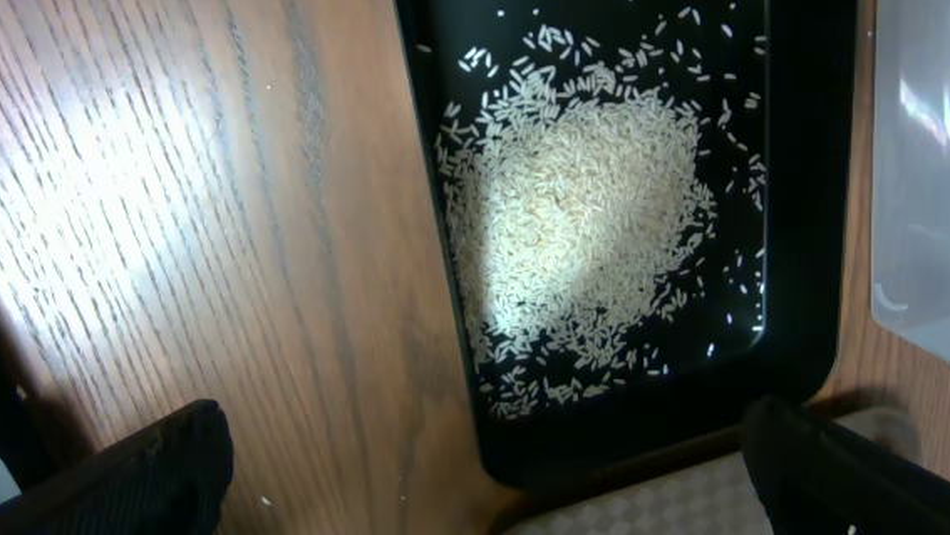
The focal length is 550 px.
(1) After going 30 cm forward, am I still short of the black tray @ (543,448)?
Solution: Nope.
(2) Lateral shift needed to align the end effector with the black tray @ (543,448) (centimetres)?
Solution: Best guess: 3.1 cm right.
